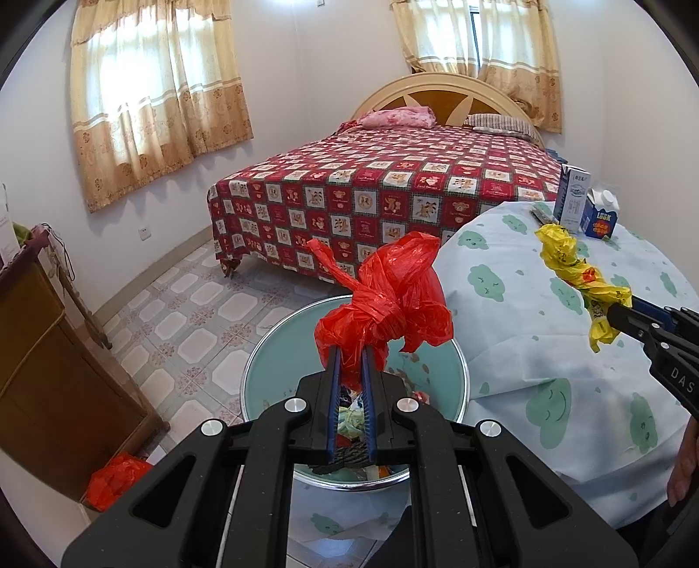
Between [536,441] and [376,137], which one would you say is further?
[376,137]

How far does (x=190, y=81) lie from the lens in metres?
1.332

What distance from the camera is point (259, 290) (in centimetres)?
139.7

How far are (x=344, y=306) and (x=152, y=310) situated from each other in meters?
1.762

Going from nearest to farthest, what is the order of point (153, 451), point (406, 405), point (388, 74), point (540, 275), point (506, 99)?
point (406, 405), point (540, 275), point (153, 451), point (506, 99), point (388, 74)

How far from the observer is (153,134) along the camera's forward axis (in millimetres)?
1259

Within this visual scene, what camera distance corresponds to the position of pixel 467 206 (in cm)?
66.2

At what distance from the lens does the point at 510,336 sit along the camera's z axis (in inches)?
9.15

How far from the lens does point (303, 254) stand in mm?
1115

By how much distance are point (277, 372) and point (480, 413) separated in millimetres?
235

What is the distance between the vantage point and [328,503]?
310mm

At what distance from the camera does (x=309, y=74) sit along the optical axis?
2.373 metres

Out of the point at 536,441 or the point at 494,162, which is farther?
the point at 494,162

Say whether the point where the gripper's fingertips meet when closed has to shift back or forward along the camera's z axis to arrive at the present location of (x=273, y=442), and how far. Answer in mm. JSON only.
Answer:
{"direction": "back", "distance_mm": 72}

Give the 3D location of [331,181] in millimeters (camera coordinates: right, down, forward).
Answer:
(-59, -346, 840)

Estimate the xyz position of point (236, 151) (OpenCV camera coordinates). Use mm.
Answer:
(-1022, -1222, 2059)

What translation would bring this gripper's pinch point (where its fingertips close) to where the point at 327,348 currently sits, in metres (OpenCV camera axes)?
(-0.010, -0.006, -0.006)

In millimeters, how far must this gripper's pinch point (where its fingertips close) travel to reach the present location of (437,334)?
51

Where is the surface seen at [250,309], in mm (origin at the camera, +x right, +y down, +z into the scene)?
(-500, 111, 1287)

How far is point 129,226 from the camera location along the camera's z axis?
4.566ft

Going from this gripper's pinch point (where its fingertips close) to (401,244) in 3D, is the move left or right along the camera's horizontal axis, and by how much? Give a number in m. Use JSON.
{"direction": "right", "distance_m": 0.027}

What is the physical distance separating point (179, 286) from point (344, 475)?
169.0 centimetres

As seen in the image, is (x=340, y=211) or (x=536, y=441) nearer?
(x=536, y=441)

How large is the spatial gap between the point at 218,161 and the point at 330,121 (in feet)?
4.736

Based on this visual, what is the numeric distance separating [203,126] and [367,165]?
1664 mm

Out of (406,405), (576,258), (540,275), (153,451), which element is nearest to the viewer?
(406,405)

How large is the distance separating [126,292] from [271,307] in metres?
1.258
